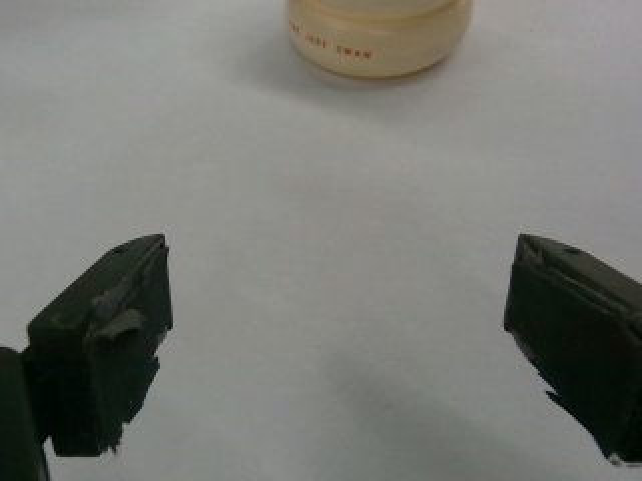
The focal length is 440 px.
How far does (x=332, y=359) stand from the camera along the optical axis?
15.0cm

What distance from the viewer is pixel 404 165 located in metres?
0.201

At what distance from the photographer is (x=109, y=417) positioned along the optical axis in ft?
0.219

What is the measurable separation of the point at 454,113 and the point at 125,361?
0.644ft

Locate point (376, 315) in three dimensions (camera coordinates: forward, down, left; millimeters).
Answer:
(159, 27, -20)

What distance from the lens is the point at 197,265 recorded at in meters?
0.173

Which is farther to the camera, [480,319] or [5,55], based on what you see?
[5,55]

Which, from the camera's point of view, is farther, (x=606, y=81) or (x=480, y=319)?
(x=606, y=81)

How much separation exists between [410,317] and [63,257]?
0.143 meters

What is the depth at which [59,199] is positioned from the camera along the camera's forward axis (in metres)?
0.196

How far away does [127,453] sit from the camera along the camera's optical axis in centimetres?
13.4

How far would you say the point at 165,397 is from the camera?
0.144m

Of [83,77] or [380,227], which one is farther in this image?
[83,77]

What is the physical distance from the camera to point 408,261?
0.172 metres

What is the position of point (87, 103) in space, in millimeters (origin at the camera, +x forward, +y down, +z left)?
(237, -77, 132)

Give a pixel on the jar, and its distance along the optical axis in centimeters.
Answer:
[378, 37], 21.2 centimeters

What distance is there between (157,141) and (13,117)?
9.2cm

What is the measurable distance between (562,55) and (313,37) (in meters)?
0.136
